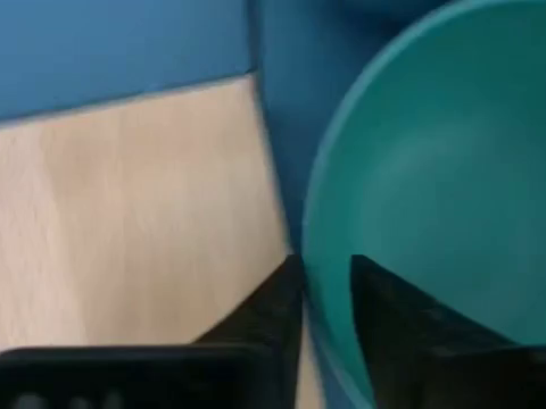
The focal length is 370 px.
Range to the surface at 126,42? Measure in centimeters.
Approximately 16 cm.
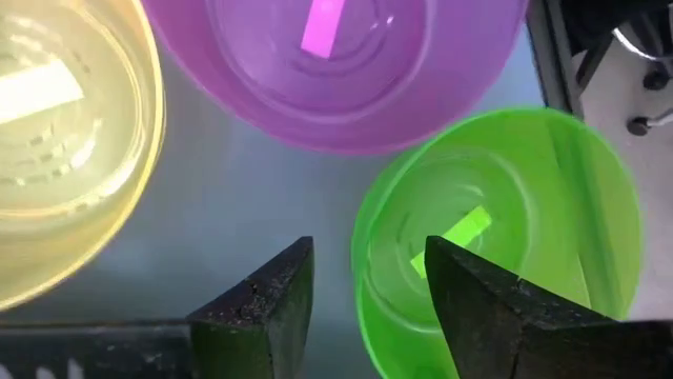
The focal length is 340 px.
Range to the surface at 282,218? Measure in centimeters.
Approximately 12 cm.
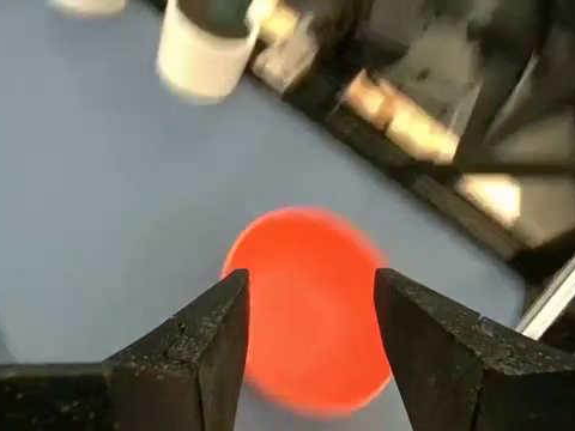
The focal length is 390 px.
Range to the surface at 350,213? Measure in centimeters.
Approximately 46 cm.
